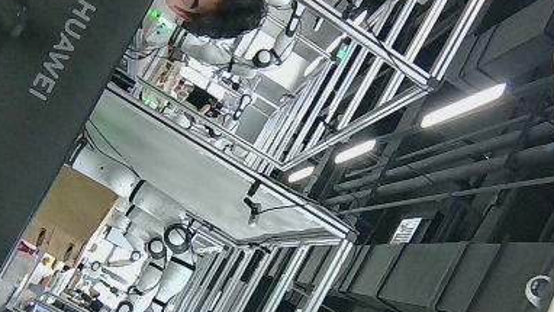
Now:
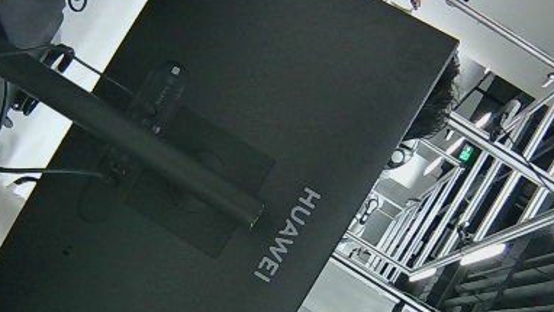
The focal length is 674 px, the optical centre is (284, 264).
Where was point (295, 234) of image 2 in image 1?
[70, 49]
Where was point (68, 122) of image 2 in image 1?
out of view
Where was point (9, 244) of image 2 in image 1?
out of view
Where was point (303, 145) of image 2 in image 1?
out of view
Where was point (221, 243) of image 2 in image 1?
out of view
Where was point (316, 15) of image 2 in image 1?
out of view
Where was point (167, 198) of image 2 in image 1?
out of view
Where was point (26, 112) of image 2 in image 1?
out of view
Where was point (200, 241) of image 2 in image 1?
out of view
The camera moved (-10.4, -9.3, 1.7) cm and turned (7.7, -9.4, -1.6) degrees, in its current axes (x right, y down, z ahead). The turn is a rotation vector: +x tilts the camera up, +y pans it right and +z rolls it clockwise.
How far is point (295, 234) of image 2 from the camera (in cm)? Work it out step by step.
In image 1: (70, 49)
Lens distortion: small
Corrected for the turn = (70, 49) rotated by (-7.7, 9.4, 1.6) degrees = (196, 147)
Disparity in x = 196 - 295 = -99 px
Pixels from centre = 196 - 284 = -88 px
Depth = (focal length * move right - pixels from centre * move ahead) / disparity = (674 * (-10.4) - (-88) * 1.7) / (-99) = (-7009.6 - (-149.6)) / (-99) = -6860 / (-99) = 69.3 cm
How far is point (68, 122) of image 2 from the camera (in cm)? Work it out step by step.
In image 1: out of view, so can't triangulate
Depth by eye ≈ 96.8 cm
